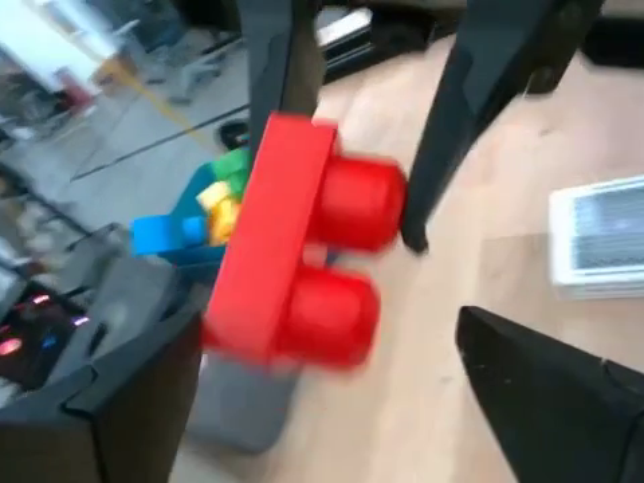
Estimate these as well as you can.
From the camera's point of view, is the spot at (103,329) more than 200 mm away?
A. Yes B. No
A
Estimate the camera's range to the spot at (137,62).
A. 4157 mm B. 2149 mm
A
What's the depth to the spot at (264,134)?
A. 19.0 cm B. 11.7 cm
B
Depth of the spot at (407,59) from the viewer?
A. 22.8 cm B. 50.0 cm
B
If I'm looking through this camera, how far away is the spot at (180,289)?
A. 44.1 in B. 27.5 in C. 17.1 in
C
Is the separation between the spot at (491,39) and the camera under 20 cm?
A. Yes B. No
A
